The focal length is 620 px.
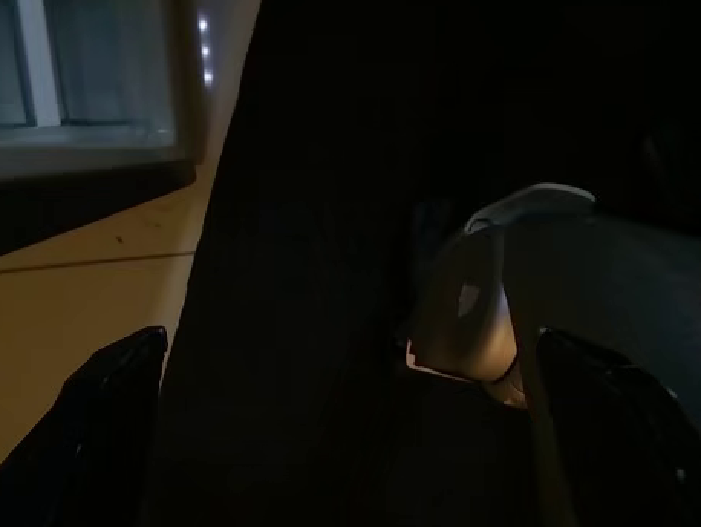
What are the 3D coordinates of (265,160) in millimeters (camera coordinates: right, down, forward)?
(-81, -97, 577)

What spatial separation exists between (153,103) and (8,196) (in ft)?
0.922

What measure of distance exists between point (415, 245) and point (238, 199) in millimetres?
176

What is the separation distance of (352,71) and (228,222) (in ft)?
0.597

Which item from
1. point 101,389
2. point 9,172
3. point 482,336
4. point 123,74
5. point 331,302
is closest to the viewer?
point 101,389

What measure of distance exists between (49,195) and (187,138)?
0.298 meters

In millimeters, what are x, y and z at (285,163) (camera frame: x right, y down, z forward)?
(-62, -94, 579)

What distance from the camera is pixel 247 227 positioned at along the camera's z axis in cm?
59.2

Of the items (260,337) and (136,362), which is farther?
(260,337)

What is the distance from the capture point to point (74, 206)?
0.276 metres

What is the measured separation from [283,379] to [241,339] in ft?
0.200

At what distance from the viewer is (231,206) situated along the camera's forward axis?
1.919 feet

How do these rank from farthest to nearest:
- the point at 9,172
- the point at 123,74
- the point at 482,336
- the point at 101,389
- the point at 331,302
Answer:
the point at 331,302 > the point at 123,74 > the point at 482,336 > the point at 9,172 > the point at 101,389

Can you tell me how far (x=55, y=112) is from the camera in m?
0.297

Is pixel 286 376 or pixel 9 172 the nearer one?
pixel 9 172

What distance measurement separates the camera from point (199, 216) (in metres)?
0.579

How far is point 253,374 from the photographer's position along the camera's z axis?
0.627 meters

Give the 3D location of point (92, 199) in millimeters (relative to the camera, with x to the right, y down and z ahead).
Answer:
(-129, -32, 299)

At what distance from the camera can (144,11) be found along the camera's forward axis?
18.53 inches

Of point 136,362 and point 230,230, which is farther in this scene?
point 230,230

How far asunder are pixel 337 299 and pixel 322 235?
66mm

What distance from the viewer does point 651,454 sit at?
0.077 m

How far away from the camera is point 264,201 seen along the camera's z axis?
0.587 meters
